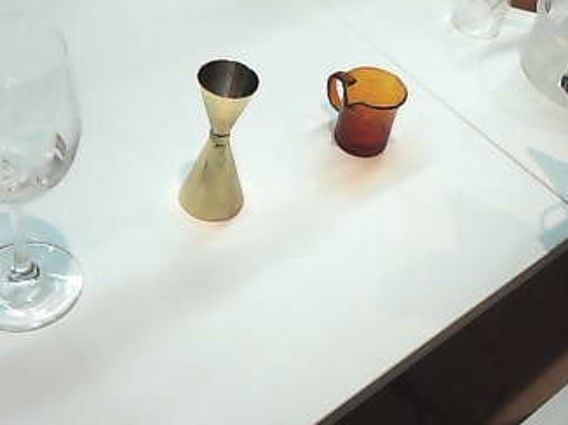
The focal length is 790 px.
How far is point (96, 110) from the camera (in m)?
0.686
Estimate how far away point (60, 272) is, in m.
0.556
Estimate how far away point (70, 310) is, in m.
0.542
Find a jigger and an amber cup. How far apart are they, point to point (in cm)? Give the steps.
Jigger: at (211, 194), depth: about 61.8 cm
Amber cup: at (370, 94), depth: about 69.1 cm
Difference in the image plane: about 15.0 cm
Depth difference = 69.1 - 61.8 = 7.3 cm
Total distance = sqrt(difference in the image plane^2 + depth difference^2) = sqrt(15.0^2 + 7.3^2) = 16.7 cm
